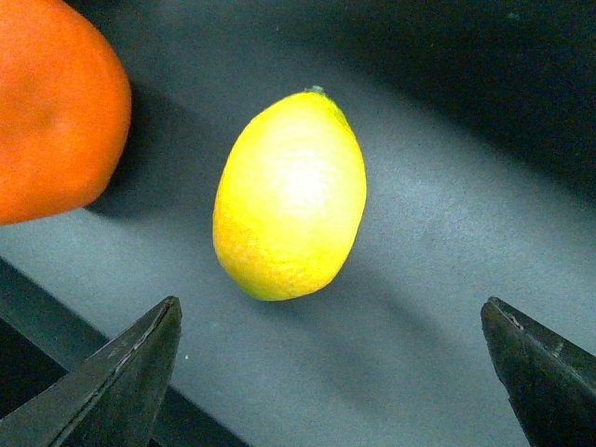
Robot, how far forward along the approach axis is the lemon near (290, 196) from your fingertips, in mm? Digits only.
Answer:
37
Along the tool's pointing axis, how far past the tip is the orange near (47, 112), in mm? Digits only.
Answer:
53
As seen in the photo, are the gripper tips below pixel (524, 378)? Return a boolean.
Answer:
false
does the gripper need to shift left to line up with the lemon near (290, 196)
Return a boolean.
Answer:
true
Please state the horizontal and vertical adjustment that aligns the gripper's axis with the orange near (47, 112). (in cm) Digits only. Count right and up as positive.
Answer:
[-9.4, 4.1]
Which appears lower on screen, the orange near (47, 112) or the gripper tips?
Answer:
the gripper tips
